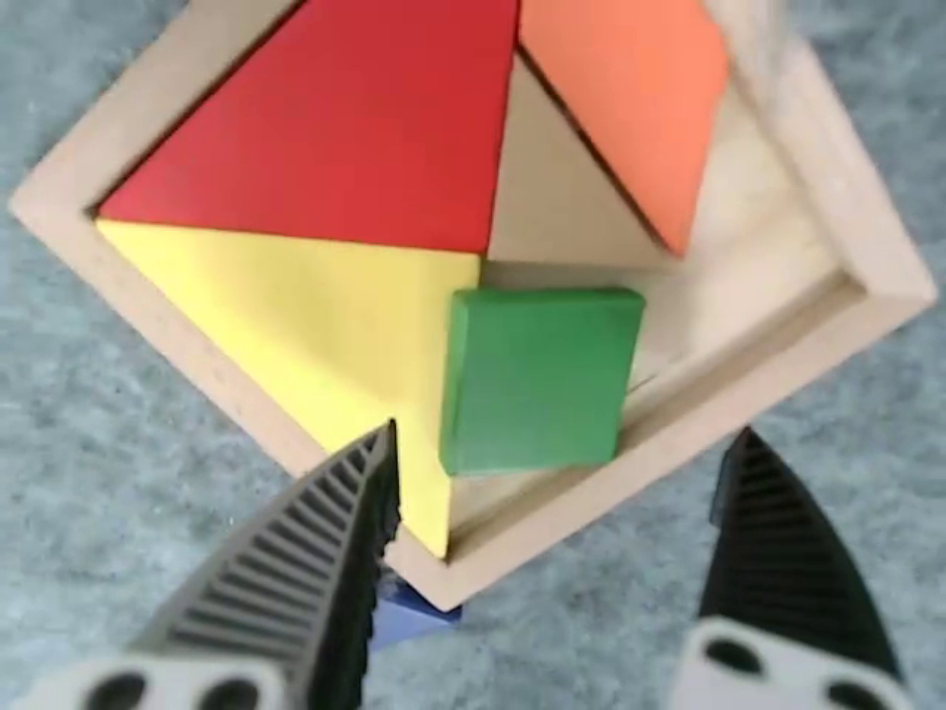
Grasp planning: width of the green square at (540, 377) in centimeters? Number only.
3.5
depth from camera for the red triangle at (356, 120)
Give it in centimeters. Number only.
11.4
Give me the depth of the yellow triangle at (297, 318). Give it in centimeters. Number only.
12.8
